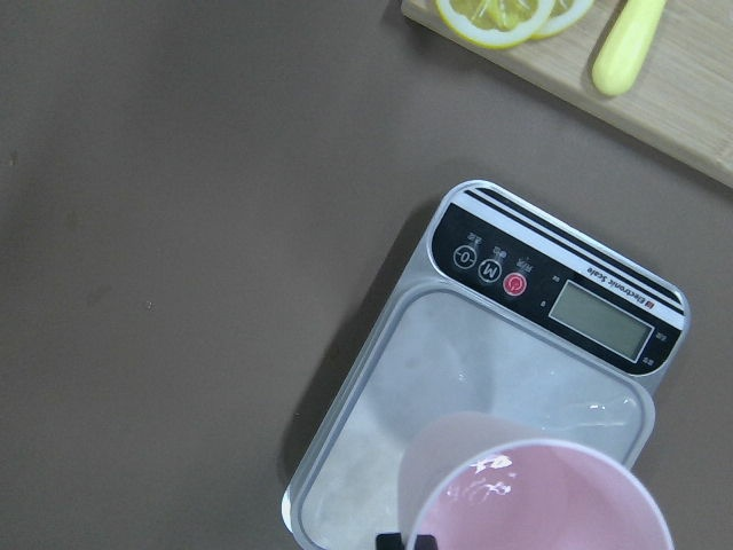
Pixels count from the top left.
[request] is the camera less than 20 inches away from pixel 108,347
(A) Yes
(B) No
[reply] A
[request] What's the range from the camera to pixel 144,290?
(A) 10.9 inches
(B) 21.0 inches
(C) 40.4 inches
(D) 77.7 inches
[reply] A
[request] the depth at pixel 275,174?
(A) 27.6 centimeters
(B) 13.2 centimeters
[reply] A
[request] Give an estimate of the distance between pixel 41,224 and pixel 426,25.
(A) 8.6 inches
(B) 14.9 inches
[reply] A
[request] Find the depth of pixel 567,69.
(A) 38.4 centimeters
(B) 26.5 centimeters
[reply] B
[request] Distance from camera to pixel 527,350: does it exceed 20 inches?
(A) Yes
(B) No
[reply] B
